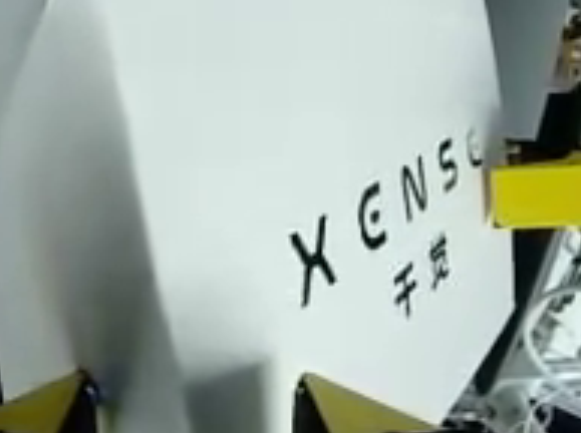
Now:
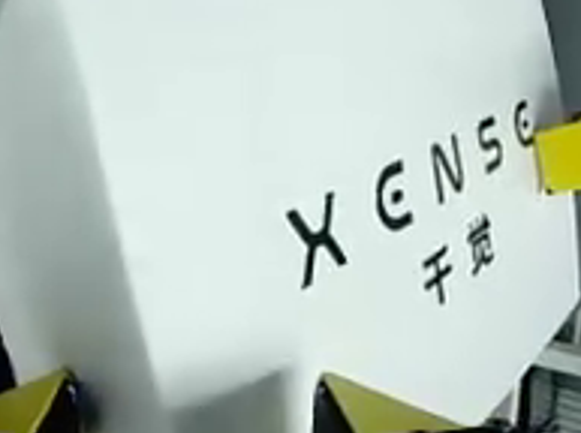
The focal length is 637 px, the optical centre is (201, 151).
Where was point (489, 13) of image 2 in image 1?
[432, 57]
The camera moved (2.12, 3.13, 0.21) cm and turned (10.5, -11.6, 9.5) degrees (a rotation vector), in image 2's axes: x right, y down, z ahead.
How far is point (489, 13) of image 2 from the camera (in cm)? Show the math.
In image 1: (432, 57)
Lens distortion: too large to triangulate
Estimated depth ≈ 17.8 cm
